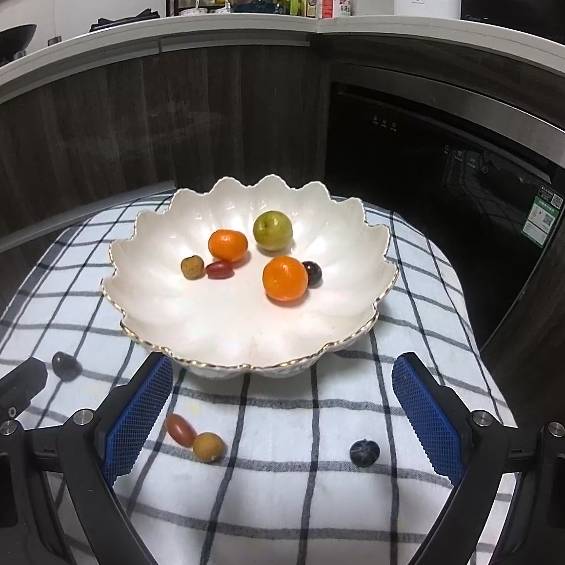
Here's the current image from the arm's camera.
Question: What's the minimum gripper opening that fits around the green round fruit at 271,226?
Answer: Best guess: 4.6cm.

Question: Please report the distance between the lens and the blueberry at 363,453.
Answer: It's about 18.1cm away.

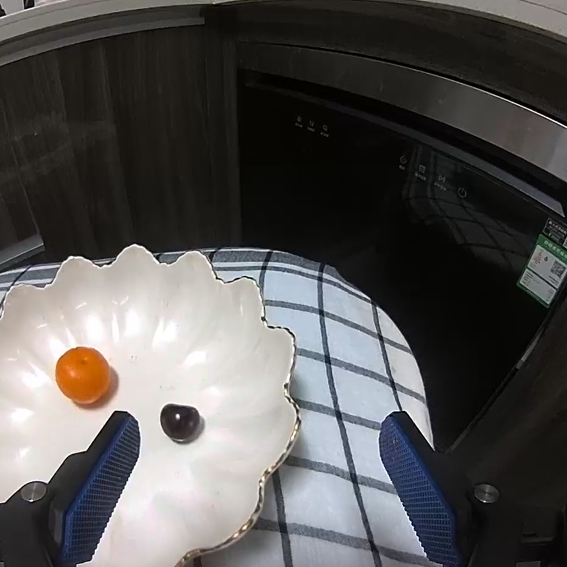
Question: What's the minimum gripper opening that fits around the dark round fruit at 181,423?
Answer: Best guess: 3.0cm.

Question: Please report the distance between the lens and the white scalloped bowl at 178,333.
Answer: It's about 32.3cm away.

